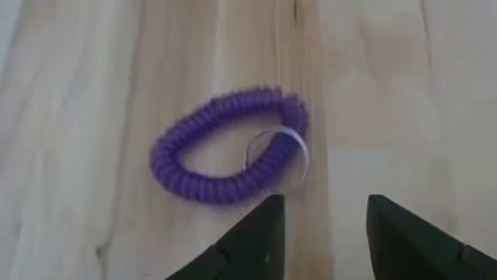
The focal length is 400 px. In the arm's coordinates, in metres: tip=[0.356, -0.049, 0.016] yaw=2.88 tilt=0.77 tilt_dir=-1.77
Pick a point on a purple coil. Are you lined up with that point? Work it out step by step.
Purple coil: pixel (230, 107)
Spot straight below the gripper: (328, 237)
Gap right in the image ~ -0.036 m
Gap up in the image ~ 0.048 m
Image right, in the arm's axes = (cos(yaw), sin(yaw)) = (cos(2.88), sin(2.88)) = (-0.966, 0.259)
Image up, in the arm's axes = (-sin(yaw), cos(yaw)) = (-0.259, -0.966)
Move = gap right * image right + gap up * image up = -0.036 * (-0.966, 0.259) + 0.048 * (-0.259, -0.966) = (0.022, -0.056) m
Target = tip + move = (0.356, -0.049) + (0.022, -0.056) = (0.378, -0.105) m
Distance to move = sqrt(0.022**2 + (-0.056)**2) = 0.060 m
Lined up (within 0.02 m)? 0.060 >= 0.02, so no
